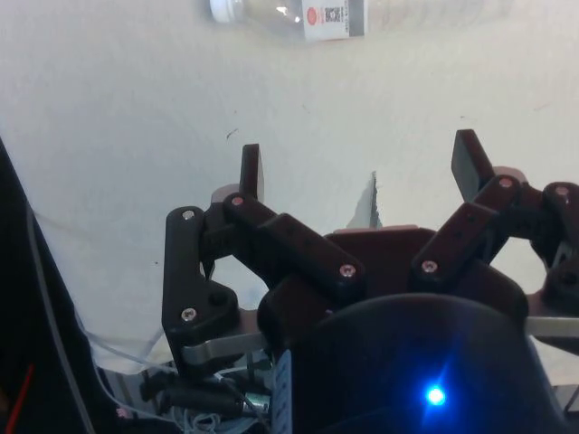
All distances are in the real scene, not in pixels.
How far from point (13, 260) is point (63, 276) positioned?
1.263 feet

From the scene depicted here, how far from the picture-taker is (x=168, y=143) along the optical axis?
1.815ft

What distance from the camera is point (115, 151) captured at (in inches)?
22.07

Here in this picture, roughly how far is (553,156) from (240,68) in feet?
1.080

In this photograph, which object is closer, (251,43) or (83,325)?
(251,43)

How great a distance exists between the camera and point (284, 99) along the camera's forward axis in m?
0.521

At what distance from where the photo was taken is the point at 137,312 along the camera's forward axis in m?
0.734

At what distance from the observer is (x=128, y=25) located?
473mm

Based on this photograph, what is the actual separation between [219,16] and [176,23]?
0.189 ft

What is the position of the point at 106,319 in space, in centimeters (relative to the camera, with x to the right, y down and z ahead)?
(-24.9, 12.5, 74.4)

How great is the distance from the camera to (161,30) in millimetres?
476

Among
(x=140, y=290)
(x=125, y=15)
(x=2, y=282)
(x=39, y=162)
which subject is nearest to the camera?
(x=125, y=15)

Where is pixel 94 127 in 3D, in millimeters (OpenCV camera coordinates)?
(-192, -97, 541)

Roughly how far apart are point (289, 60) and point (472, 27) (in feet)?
0.525

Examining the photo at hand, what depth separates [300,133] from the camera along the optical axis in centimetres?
54.6

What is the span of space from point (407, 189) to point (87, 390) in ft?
1.965

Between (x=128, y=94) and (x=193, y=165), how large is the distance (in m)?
0.095

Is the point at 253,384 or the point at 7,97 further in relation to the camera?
the point at 253,384

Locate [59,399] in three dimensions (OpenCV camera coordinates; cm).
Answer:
(-42.0, 31.2, 100.4)

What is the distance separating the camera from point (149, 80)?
0.507m

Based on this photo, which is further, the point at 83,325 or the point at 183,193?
the point at 83,325

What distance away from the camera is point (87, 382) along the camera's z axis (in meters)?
0.853

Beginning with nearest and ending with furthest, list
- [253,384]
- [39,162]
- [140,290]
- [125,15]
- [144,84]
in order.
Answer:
1. [125,15]
2. [144,84]
3. [39,162]
4. [140,290]
5. [253,384]
